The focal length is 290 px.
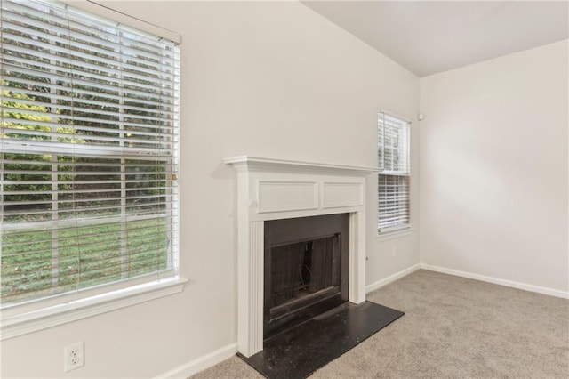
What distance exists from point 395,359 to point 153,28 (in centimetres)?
265

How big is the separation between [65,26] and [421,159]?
13.9 feet

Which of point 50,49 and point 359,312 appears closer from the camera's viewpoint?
point 50,49

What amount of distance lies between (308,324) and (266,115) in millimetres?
1781

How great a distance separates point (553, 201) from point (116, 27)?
444 cm

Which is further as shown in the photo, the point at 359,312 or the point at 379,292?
the point at 379,292

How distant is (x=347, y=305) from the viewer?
291cm

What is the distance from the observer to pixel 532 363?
2043mm

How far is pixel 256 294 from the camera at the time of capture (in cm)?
210

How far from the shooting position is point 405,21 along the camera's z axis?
2842 millimetres

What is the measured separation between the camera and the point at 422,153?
4.31 m

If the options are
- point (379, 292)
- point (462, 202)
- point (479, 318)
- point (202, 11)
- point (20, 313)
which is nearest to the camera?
point (20, 313)

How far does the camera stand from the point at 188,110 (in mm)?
1873

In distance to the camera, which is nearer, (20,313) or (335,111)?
(20,313)

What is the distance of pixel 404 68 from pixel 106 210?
391 centimetres

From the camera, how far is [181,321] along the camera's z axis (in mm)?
1861

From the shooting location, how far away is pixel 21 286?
1363mm

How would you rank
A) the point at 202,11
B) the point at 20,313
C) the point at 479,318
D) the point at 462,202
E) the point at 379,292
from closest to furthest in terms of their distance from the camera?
1. the point at 20,313
2. the point at 202,11
3. the point at 479,318
4. the point at 379,292
5. the point at 462,202

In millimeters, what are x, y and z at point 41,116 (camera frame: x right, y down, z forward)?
(-1165, -351, 1407)

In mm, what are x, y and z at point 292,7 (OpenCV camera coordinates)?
(64, -1547, 2500)

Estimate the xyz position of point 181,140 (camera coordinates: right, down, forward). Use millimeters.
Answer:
(-645, -310, 1845)

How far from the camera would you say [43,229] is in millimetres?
1412

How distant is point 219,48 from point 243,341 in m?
2.05
